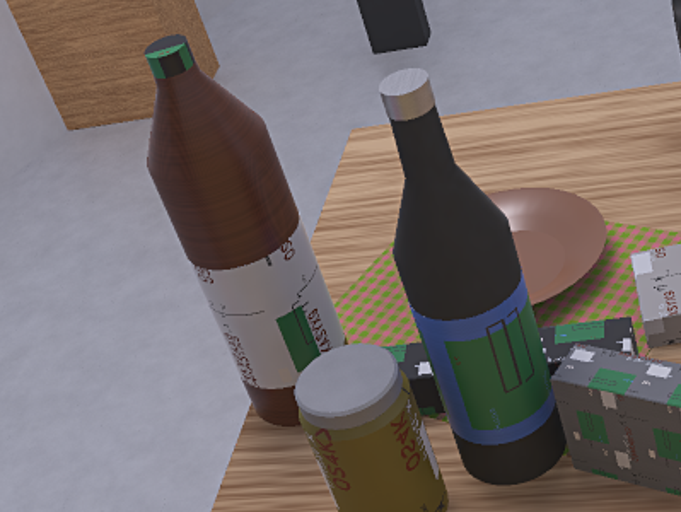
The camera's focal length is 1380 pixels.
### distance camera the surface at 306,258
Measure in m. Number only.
1.01

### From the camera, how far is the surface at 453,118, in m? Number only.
1.37

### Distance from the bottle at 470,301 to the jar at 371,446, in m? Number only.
0.11

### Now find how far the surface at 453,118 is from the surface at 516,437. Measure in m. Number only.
0.52

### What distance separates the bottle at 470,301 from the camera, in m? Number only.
0.86

